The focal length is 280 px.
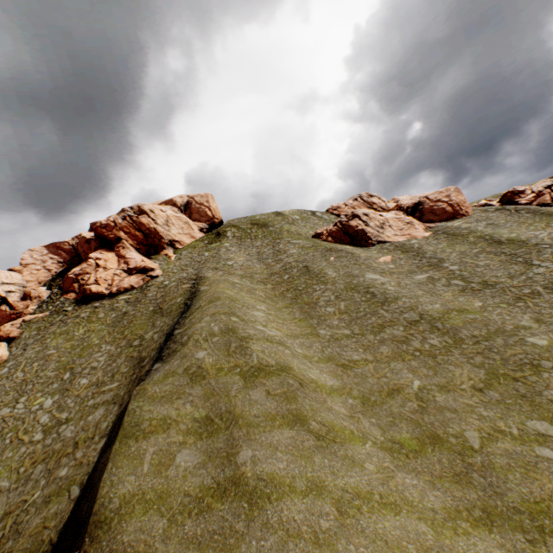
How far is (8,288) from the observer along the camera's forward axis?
4388 cm

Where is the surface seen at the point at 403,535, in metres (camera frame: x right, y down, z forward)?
(4.46, 9.06, 9.68)

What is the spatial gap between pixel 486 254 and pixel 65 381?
151 feet

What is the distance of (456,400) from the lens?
51.9 feet

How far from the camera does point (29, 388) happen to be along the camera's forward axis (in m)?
27.6

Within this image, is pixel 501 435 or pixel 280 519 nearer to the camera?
pixel 280 519

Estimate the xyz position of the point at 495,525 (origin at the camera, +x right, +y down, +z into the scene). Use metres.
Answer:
(8.26, 9.40, 10.43)

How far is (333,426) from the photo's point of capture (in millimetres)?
14094

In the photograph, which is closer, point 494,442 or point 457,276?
point 494,442

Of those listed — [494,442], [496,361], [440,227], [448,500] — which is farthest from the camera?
[440,227]

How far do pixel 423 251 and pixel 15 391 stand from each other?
47739 mm

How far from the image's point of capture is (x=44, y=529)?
1499 cm

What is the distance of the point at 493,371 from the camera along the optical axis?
17141mm

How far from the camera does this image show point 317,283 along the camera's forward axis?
3200 cm

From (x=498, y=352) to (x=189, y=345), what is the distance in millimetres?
20809

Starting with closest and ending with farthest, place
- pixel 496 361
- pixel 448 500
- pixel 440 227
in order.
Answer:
1. pixel 448 500
2. pixel 496 361
3. pixel 440 227

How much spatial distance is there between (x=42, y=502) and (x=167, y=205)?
53.1m

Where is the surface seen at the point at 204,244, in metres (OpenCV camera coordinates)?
(-14.07, -6.32, 53.91)

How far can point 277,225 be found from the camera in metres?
58.1

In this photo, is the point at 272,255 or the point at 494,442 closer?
the point at 494,442

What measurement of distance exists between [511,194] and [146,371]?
57.7 m

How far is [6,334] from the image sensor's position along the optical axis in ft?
120

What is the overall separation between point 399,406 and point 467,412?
135 inches
